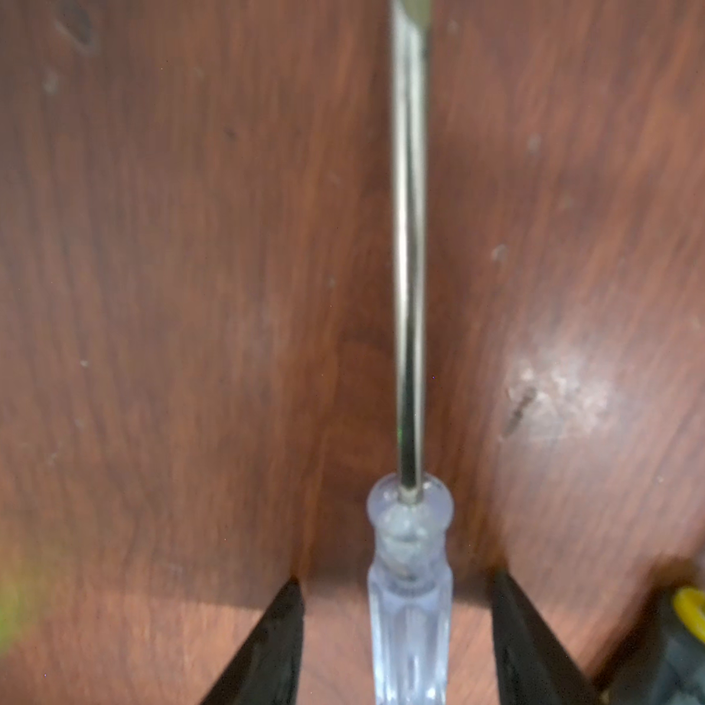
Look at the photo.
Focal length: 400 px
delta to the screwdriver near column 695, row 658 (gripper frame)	right 65 millimetres, down 7 millimetres, back 12 millimetres
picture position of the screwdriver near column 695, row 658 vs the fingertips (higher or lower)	lower
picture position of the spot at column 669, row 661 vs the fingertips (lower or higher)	lower
